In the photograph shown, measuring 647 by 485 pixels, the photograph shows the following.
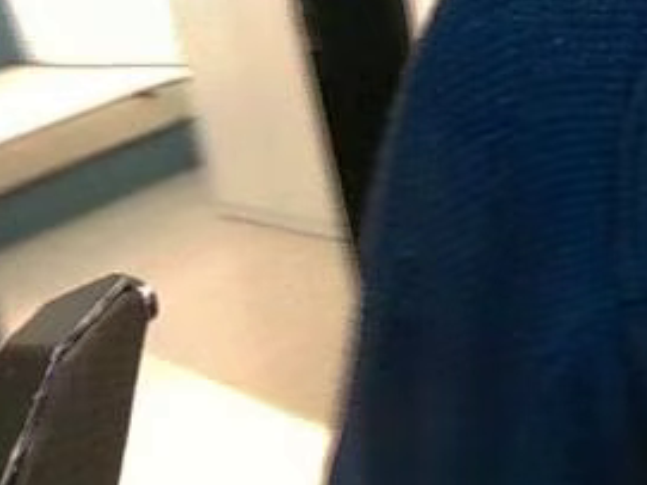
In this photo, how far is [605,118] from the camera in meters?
0.108

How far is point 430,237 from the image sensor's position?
0.375ft

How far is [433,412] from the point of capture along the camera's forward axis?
0.391ft

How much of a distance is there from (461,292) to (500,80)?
25 mm

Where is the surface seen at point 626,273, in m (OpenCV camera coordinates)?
(0.035, 0.003, 0.110)

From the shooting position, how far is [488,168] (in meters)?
0.111

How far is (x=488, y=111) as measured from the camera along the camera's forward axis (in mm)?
110

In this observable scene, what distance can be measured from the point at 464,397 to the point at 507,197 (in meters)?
0.025

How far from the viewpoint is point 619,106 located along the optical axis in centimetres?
10.7

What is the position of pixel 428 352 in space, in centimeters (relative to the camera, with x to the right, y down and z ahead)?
(1.3, 1.3, 11.7)

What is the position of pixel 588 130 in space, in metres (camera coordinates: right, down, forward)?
(0.030, -0.013, 0.108)

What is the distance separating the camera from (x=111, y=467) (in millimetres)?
103

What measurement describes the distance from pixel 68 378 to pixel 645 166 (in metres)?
0.065

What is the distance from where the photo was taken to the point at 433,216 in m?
0.114

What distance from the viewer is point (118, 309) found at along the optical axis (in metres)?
0.111
